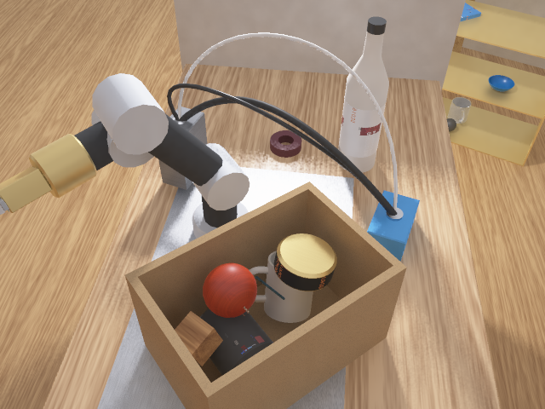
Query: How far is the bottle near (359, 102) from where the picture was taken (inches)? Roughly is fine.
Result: 39 in
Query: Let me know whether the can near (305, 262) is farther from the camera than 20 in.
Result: Yes
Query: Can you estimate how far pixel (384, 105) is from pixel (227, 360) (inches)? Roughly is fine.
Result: 21 in
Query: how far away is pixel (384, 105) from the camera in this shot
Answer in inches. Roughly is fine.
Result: 39 in
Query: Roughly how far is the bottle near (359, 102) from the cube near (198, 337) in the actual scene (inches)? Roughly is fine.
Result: 20 in
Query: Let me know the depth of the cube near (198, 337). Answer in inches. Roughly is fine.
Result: 28 in
